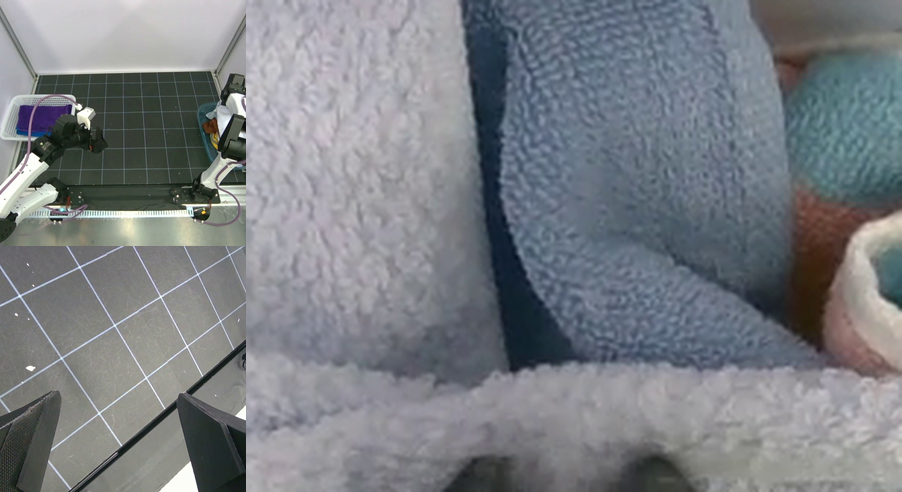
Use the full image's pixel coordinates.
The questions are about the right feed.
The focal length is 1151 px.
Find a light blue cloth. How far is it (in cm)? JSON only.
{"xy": [613, 156], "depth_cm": 14.8}
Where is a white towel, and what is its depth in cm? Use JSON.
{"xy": [294, 215], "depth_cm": 14.8}
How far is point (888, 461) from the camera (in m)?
0.139
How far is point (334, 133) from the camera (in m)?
0.145
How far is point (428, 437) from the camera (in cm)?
14.6
